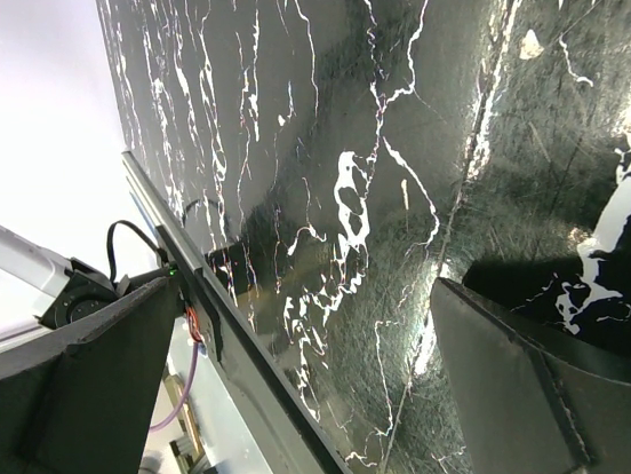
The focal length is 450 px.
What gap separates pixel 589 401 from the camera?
68mm

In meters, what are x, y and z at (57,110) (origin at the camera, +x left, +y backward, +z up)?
(0.373, -0.632, 0.182)

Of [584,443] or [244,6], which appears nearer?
[584,443]

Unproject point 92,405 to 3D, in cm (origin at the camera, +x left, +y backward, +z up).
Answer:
(4.6, -9.1, -3.5)

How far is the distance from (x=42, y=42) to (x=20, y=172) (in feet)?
0.630

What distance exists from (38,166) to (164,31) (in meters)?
0.433

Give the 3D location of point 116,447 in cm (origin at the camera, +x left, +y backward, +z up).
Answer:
(4.6, -10.3, -4.9)

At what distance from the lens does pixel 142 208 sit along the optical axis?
679 mm

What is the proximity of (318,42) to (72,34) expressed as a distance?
0.564 m

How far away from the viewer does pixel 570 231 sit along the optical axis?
0.368 feet

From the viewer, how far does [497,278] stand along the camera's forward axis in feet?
0.448

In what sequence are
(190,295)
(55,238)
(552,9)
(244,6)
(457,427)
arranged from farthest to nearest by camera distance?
(55,238) > (190,295) > (244,6) > (457,427) > (552,9)

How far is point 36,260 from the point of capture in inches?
16.84

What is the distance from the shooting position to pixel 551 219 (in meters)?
0.116

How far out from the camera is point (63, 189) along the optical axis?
0.697 meters

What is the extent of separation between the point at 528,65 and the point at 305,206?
0.136 m

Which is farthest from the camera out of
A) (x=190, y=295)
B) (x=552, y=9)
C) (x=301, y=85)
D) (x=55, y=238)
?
(x=55, y=238)

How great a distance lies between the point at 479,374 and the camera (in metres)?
0.110

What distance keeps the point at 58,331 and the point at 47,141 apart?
0.664 m

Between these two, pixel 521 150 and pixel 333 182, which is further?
pixel 333 182

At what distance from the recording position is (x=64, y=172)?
0.684 m

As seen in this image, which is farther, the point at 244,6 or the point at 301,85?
the point at 244,6

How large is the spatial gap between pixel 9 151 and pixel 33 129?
0.152ft
